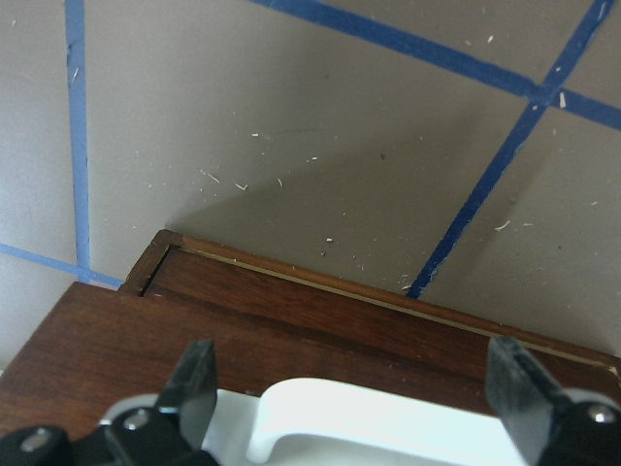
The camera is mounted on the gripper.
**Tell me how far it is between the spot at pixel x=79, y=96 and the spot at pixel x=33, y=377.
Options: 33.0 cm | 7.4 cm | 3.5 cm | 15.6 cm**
15.6 cm

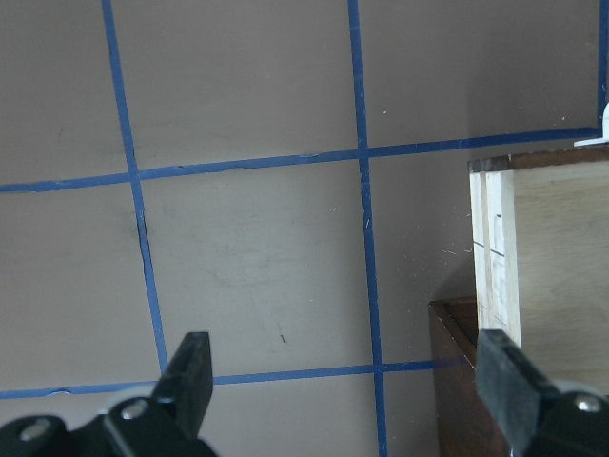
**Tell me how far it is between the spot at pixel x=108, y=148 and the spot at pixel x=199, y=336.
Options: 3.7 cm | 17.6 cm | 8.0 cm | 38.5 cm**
38.5 cm

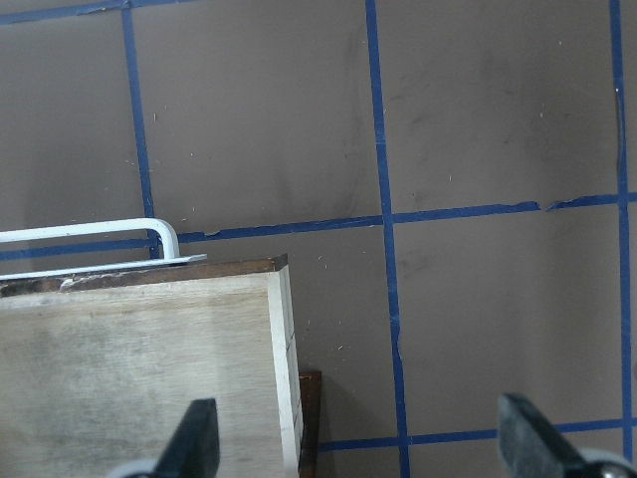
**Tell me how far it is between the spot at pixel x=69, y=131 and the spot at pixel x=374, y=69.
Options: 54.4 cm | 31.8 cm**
31.8 cm

